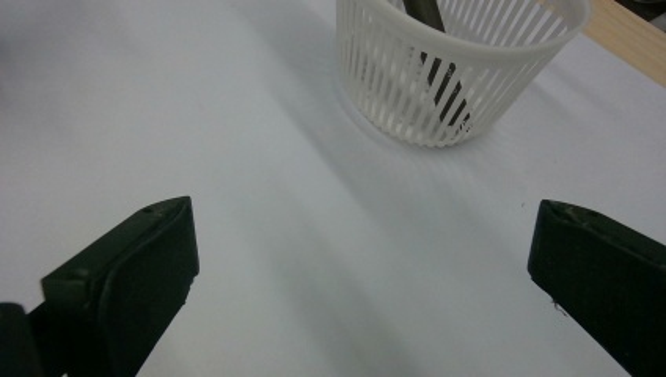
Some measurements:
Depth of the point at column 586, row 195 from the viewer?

0.221 m

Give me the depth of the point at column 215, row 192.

0.219 m

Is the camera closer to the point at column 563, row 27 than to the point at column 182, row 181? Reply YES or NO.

YES

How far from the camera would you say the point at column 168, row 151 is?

0.232 m

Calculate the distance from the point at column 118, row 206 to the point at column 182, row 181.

0.041 m

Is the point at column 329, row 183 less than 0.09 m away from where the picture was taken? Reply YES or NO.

NO

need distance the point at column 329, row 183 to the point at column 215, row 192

0.073 m

